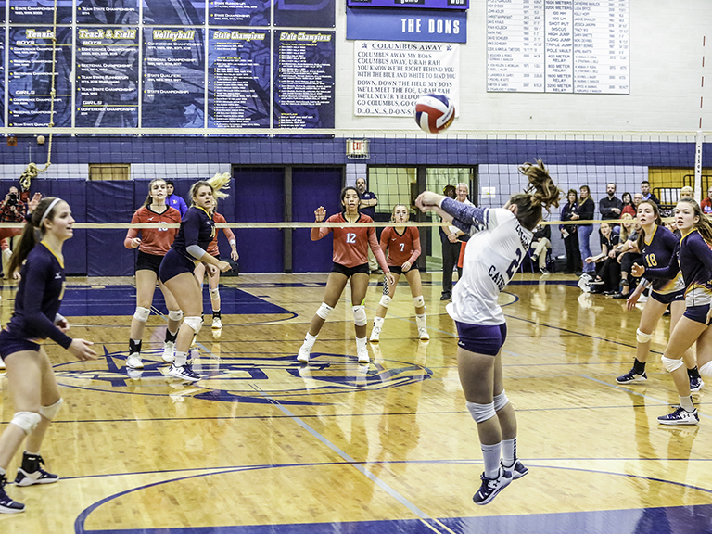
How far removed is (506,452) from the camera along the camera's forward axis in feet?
14.4

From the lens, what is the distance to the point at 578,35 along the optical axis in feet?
61.8

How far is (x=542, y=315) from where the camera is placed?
39.4 feet

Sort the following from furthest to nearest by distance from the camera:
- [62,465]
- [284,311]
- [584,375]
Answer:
[284,311] → [584,375] → [62,465]

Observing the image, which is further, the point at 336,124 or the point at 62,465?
the point at 336,124

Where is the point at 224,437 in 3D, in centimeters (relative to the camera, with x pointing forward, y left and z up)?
(541, 86, -111)

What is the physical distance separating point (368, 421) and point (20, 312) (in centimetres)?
260

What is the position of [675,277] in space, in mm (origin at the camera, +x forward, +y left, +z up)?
(6585, -2561, -86)

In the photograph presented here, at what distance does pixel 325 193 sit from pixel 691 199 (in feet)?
44.0

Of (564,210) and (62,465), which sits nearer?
(62,465)

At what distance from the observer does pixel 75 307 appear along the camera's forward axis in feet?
40.5

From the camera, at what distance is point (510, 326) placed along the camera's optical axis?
10901 millimetres

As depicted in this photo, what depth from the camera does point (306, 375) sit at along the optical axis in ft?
24.8

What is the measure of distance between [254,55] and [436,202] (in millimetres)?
14668

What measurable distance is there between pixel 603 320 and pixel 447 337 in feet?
9.51

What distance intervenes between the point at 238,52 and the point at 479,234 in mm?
14771

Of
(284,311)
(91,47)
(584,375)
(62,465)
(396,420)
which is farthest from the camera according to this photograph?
(91,47)

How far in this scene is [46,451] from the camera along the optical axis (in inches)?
198

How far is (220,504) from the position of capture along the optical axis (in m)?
4.14

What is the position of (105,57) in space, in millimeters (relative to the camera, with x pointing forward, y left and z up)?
(17605, 5305, 4443)

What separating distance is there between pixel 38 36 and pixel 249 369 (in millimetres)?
12552

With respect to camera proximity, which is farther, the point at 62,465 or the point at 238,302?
the point at 238,302

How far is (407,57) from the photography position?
60.6 feet
